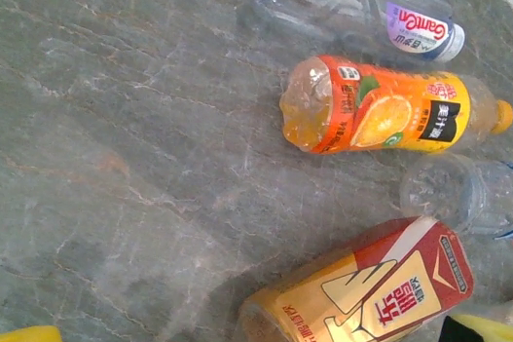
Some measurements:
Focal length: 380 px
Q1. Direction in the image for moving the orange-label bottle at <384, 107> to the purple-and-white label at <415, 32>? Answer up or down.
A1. up

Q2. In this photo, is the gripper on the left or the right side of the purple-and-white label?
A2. left

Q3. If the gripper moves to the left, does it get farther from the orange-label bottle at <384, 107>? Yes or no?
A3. yes

